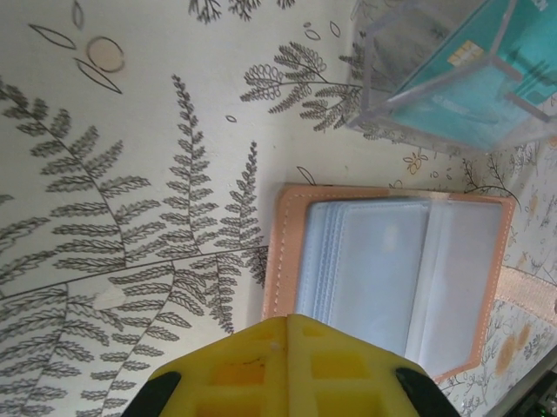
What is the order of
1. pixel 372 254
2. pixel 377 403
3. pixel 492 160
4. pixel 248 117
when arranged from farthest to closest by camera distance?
pixel 492 160 → pixel 372 254 → pixel 248 117 → pixel 377 403

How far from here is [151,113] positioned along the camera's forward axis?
0.083 meters

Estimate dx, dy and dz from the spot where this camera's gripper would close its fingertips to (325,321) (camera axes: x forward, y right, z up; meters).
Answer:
(0.024, 0.014, -0.005)

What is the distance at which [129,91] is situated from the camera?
0.079 meters

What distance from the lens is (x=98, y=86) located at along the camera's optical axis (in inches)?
2.95

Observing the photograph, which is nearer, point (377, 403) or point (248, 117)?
point (377, 403)

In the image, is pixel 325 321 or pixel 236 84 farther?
pixel 325 321

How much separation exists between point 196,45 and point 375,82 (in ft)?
0.230

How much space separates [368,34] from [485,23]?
3.7 centimetres

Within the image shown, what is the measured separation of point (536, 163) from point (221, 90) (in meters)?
0.261

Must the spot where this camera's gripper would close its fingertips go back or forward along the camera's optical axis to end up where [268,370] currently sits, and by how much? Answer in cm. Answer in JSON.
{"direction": "back", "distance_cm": 3.0}

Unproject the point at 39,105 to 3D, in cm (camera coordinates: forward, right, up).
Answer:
(6.9, -5.0, 2.1)

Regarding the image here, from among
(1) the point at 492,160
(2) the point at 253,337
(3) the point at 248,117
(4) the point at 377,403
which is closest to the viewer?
(4) the point at 377,403

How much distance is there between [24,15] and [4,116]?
20 mm

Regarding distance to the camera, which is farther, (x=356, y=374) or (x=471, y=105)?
(x=471, y=105)

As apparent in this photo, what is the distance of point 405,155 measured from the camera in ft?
0.489

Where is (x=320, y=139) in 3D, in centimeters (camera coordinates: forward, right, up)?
(11.7, 1.4, 2.4)

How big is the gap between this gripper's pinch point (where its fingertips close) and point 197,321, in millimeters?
29

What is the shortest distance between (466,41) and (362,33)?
0.034 meters

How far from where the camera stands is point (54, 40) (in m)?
0.069

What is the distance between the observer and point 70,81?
72mm

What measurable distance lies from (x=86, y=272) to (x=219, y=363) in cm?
3.9

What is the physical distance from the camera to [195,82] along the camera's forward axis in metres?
0.088

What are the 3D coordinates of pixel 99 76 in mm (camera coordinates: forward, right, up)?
(75, -40, 29)

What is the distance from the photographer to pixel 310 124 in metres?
0.113

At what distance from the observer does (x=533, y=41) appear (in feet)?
0.378

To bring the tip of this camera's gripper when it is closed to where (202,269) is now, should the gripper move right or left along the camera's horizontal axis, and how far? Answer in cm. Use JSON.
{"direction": "left", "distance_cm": 2.5}
